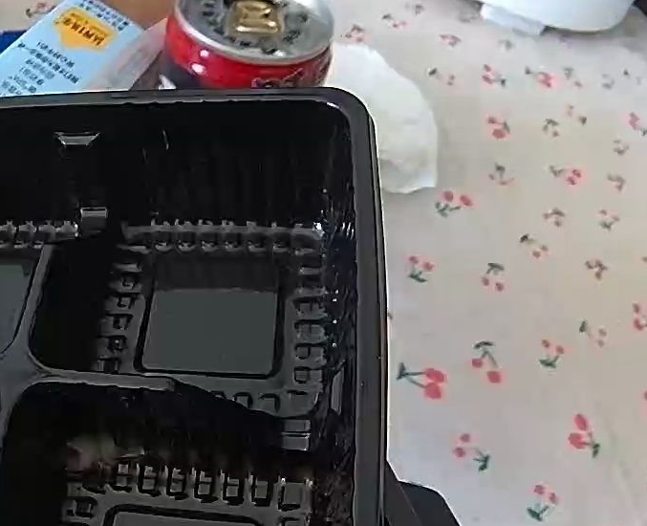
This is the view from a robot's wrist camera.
[request] What is the depth value of pixel 20,239?
[A] 1 cm
[B] 13 cm
[C] 3 cm
[D] 6 cm
[reply] B
[request] Find the distance between pixel 174,28 and the camera.
[A] 10 cm
[B] 19 cm
[reply] B
[request] Checking: how far is pixel 10,25 from pixel 524,397?
[A] 13 cm
[B] 28 cm
[reply] B
[request] From where this photo was taken, how far away is pixel 10,25?
[A] 105 cm
[B] 199 cm
[C] 55 cm
[D] 29 cm
[reply] D
[request] Which lies at the greater depth: pixel 350,27 or pixel 524,397?
[A] pixel 350,27
[B] pixel 524,397
[reply] A
[request] How far are pixel 259,170 and pixel 350,27 from each other?
[A] 91 cm
[B] 25 cm
[C] 48 cm
[D] 173 cm
[reply] B
[request] Could you estimate how far pixel 371,439 is from the camera?
[A] 16 cm
[B] 9 cm
[reply] B
[request] Now find how far pixel 174,28 is from pixel 20,239.
[A] 9 cm
[B] 40 cm
[C] 19 cm
[D] 84 cm
[reply] A
